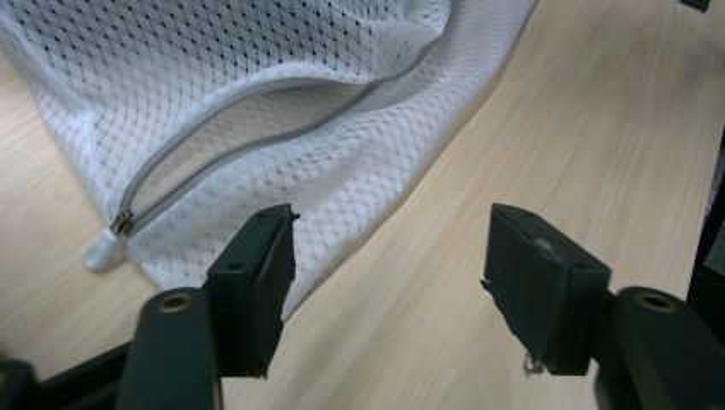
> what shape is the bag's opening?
It's a long, narrow, curved slit.
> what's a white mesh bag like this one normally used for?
holding laundry in the wash
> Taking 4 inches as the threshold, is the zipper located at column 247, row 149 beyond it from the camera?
Yes.
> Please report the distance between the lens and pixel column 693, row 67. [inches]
10.5 inches from the camera.
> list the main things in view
white mesh bag, wood-grain table, black gripper fingers
